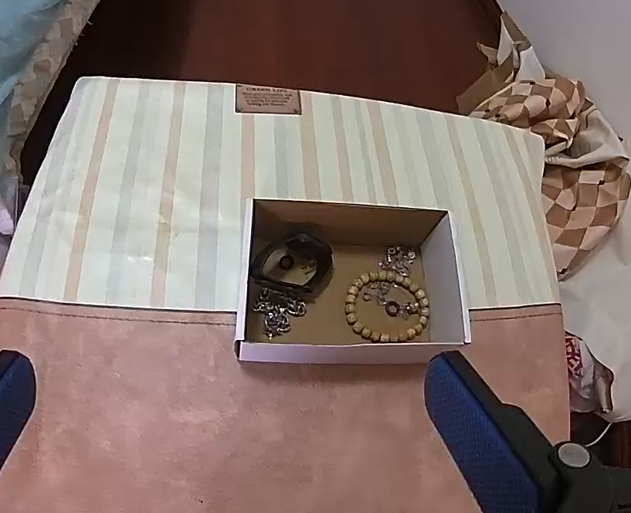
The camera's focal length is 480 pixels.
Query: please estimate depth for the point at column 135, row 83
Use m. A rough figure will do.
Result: around 0.50 meters
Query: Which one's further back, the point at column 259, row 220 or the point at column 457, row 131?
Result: the point at column 457, row 131
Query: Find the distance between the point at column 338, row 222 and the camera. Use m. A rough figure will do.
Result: around 0.42 meters
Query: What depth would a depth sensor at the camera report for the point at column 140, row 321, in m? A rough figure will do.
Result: around 0.39 meters
